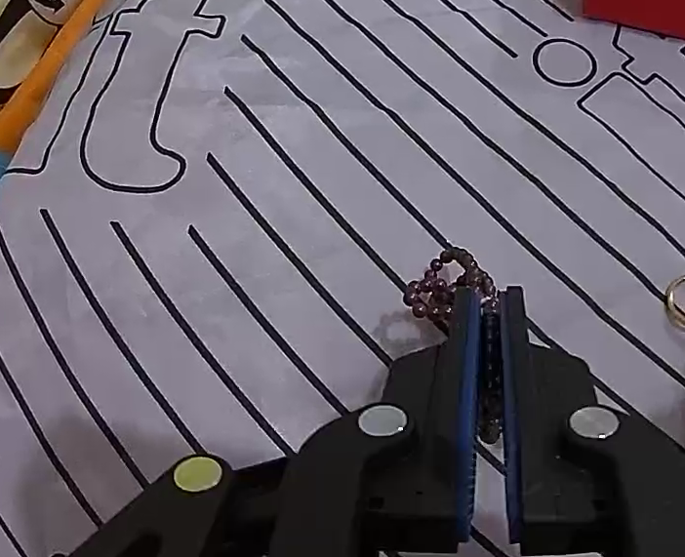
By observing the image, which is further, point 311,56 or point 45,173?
point 311,56

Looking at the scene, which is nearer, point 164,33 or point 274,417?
point 274,417

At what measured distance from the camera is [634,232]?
0.176 m

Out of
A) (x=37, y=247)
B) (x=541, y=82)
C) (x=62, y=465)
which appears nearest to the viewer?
(x=62, y=465)

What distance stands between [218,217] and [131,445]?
72 millimetres

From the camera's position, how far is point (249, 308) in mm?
168

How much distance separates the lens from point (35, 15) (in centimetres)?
24.4

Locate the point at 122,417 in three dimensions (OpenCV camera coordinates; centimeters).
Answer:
(-6.1, 4.0, 15.5)

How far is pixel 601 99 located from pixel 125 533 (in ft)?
0.661

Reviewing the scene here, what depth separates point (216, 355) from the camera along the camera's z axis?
163mm

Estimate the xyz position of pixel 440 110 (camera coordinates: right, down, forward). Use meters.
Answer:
(0.032, -0.056, 0.194)

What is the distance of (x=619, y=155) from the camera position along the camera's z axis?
18.7 cm

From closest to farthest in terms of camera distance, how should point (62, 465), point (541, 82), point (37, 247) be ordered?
point (62, 465) < point (37, 247) < point (541, 82)

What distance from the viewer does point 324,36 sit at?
0.677 ft

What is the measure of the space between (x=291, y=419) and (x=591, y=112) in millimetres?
145

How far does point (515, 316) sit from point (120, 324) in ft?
0.368

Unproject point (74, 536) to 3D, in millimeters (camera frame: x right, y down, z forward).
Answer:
(-76, 72, 142)

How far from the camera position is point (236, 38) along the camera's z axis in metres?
0.205

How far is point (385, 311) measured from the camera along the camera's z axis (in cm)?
16.8

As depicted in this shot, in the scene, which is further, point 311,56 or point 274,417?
point 311,56

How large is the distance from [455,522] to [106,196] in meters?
0.150

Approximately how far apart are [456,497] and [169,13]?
0.203 m

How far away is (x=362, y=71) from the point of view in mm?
200
